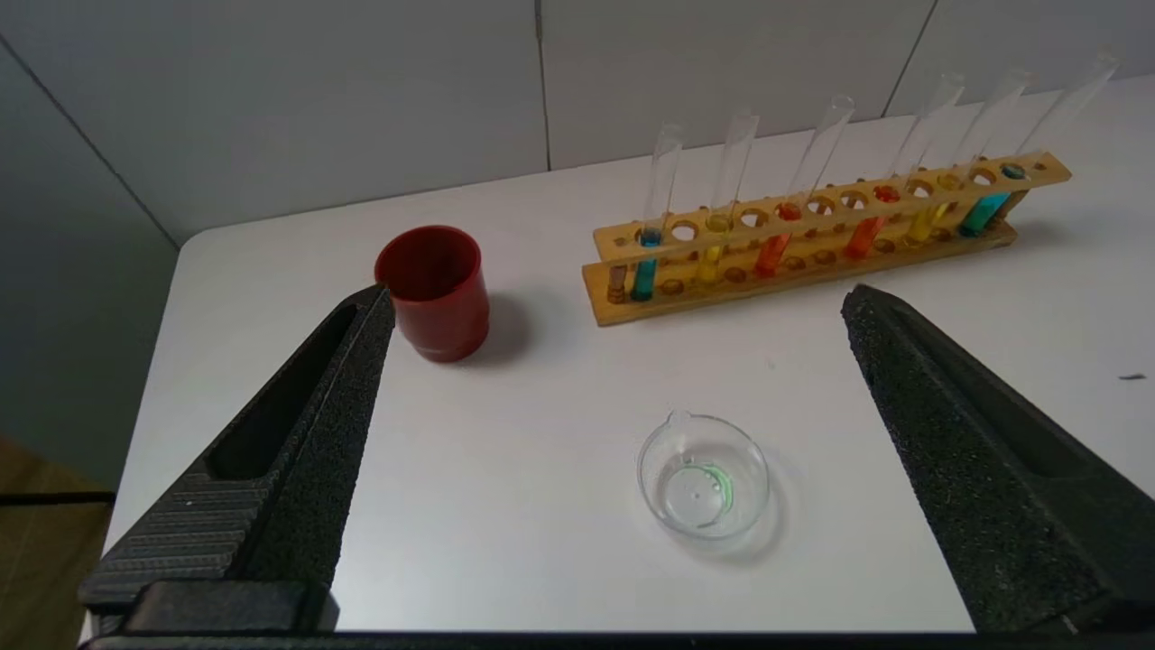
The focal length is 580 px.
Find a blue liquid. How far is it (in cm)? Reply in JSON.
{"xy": [651, 236], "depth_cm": 44.9}
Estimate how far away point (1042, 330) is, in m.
0.493
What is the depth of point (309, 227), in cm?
58.4
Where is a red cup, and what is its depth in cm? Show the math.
Pixel: (427, 269)
Edges: (411, 230), (471, 353)
Size in pixels = √((471 − 411)² + (353 − 230)²) = 137 px
Physical size ≈ 11.1 cm
Distance from the camera = focal length × physical size ÷ size in pixels = 580 × 11.1 ÷ 137 = 47.0 cm
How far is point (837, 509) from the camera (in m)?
0.410
